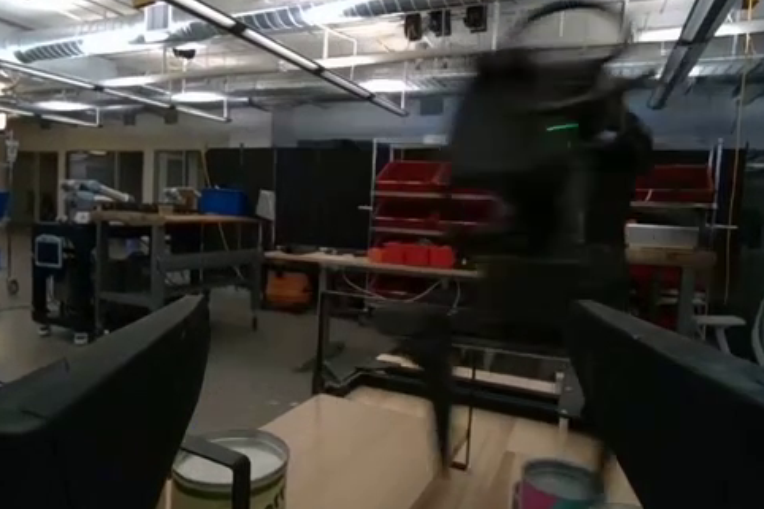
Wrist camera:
10 cm forward along the gripper axis — would that still leave it short of the can at <557, 493>?
Answer:
yes
Quick one: in the hand's frame, is the can at <557, 493> up or down from the tool line, and how far?
Answer:
26.1 cm down
Identify whether the can at <557, 493> is left or right of the gripper in the image.
Answer:
right
